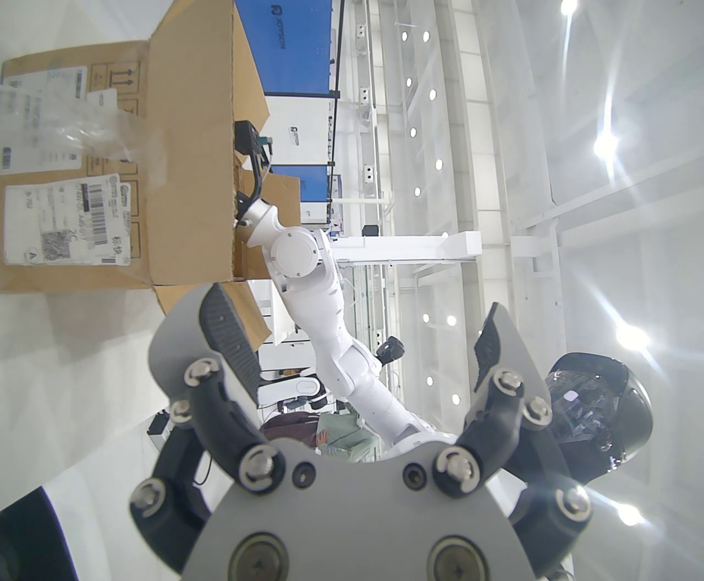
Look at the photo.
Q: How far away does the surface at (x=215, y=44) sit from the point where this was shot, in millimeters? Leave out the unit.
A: 183
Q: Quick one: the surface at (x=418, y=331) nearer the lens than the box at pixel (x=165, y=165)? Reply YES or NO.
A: NO
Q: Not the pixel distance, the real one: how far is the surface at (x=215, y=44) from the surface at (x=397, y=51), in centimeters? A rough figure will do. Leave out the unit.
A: 861
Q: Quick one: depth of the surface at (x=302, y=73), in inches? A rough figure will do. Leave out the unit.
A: 96
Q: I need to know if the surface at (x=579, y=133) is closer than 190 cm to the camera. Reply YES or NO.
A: NO
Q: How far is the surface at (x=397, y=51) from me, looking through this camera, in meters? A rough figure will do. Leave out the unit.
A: 6.40
